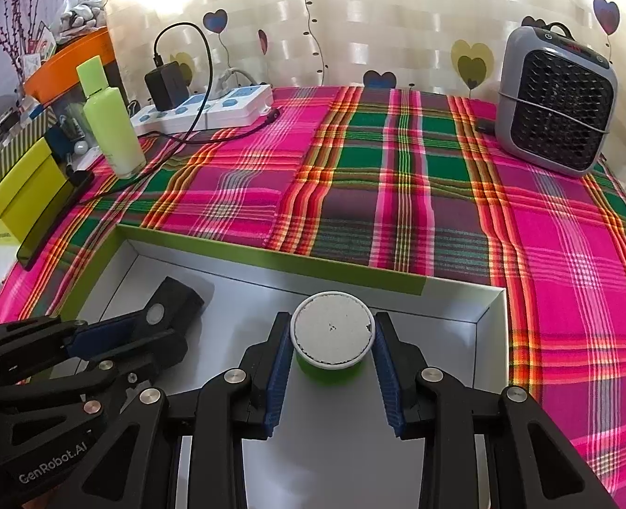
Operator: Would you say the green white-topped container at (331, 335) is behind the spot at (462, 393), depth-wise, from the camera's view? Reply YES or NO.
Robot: YES
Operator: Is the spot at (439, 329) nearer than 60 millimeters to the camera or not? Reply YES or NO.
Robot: NO
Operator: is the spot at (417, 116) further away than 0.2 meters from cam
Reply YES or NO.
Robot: YES
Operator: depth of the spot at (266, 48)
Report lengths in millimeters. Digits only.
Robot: 351
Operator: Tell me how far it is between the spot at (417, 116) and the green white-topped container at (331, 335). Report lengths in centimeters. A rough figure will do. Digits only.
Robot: 27
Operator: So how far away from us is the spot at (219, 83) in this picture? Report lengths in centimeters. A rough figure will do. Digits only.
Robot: 31
